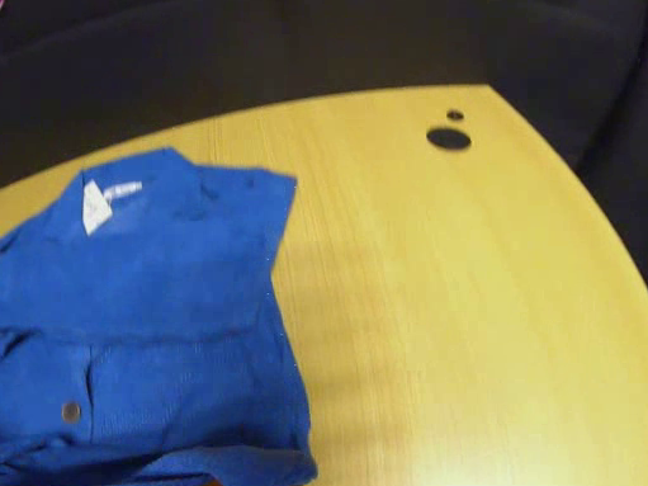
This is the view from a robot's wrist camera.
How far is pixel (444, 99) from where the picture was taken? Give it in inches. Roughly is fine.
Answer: Roughly 21 inches
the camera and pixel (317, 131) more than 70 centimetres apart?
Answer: No
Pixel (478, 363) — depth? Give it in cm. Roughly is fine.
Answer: Roughly 30 centimetres
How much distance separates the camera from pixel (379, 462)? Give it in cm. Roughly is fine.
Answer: Roughly 25 centimetres
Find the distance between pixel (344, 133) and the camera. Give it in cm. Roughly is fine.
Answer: Roughly 50 centimetres
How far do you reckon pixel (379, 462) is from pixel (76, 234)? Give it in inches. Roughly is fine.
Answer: Roughly 17 inches
